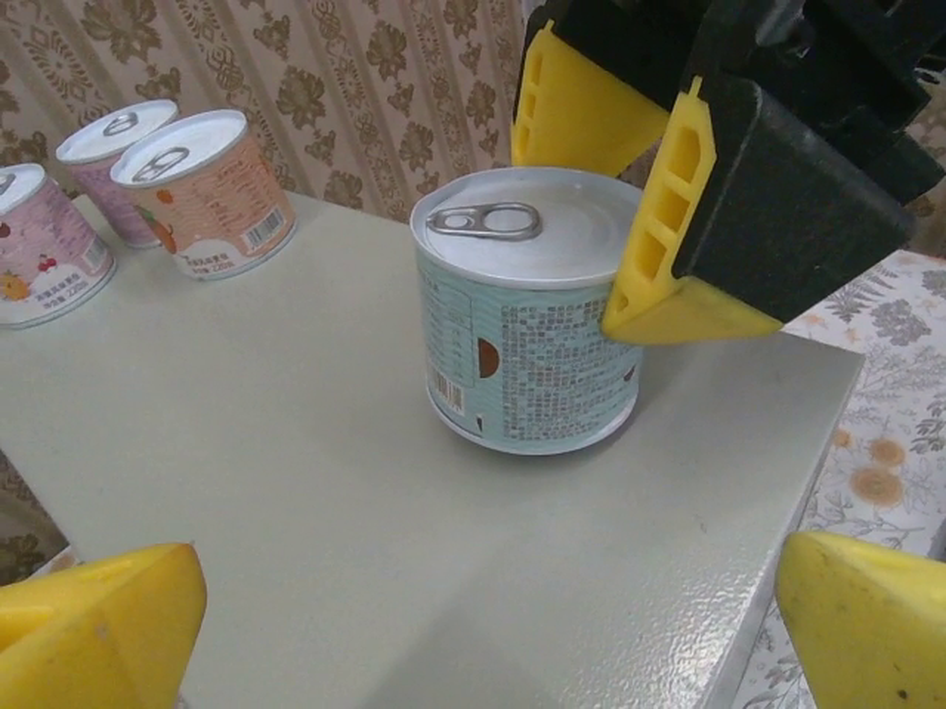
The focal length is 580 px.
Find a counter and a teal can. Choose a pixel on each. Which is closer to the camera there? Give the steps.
Counter: at (296, 488), depth ≈ 20.6 cm
Teal can: at (525, 340), depth ≈ 15.3 cm
Compare the depths: 15.3 < 20.6
Closer to the camera: teal can
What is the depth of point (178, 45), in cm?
57.6
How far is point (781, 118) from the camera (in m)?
0.103
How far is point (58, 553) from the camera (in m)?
0.675
